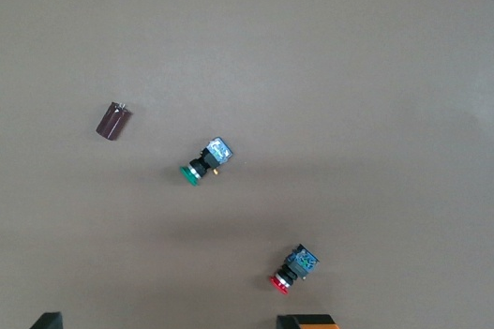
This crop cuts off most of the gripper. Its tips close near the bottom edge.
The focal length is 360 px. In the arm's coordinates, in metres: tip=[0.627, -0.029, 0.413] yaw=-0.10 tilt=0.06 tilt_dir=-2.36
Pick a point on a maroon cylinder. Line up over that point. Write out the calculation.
Maroon cylinder: at (115, 118)
Where the gripper would land: (196, 186)
Error right in the image ≈ -0.117 m
Error up in the image ≈ 0.106 m
Image right, in the arm's axes = (cos(yaw), sin(yaw)) = (cos(-0.10), sin(-0.10)) = (0.995, -0.100)
Image up, in the arm's axes = (-sin(yaw), cos(yaw)) = (0.100, 0.995)
Move = error right × image right + error up × image up = -0.117 × (0.995, -0.100) + 0.106 × (0.100, 0.995) = (-0.106, 0.117) m
New position = tip + move = (0.627, -0.029) + (-0.106, 0.117) = (0.521, 0.088) m
Length of the move = √((-0.106)² + 0.117²) = 0.158 m
Lined up before moving (within 0.02 m)? 0.158 ≥ 0.02, so no
